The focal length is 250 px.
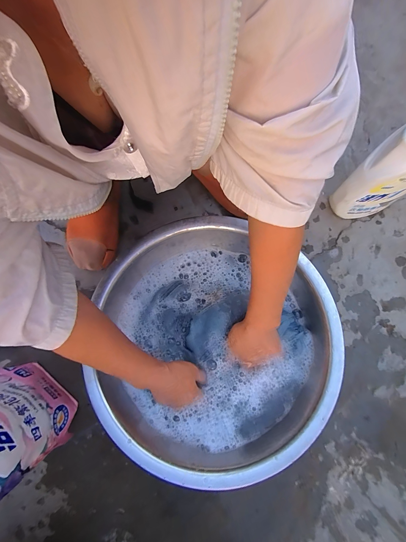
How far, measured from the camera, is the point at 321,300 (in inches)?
15.59

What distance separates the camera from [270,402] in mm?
394

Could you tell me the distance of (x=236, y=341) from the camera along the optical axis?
0.389m

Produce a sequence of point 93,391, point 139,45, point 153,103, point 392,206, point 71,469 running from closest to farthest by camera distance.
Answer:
point 139,45 < point 153,103 < point 93,391 < point 71,469 < point 392,206

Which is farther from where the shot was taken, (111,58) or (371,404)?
(371,404)

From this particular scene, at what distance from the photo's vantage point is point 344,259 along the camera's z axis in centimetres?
53.8

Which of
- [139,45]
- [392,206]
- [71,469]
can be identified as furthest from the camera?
[392,206]

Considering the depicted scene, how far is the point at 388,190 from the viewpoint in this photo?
1.447 ft

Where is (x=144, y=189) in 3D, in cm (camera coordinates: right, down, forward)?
(-14.1, -19.7, 59.9)

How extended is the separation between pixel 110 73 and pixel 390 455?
2.145 feet

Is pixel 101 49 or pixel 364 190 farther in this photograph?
pixel 364 190

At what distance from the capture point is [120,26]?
120mm

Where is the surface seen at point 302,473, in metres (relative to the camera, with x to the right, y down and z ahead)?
(0.174, 0.354, 0.433)

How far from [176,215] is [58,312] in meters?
0.384

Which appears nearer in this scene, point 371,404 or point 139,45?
point 139,45

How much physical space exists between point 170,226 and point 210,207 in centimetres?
18.8

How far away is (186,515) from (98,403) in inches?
10.53

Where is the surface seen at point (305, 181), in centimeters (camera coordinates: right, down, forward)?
(8.8, -7.6, 21.1)

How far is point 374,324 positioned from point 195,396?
0.388 meters

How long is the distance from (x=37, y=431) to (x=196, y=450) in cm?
24.0

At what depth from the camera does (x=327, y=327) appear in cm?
38.5

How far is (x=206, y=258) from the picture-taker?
48.0 centimetres

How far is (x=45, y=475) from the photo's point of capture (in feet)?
1.457
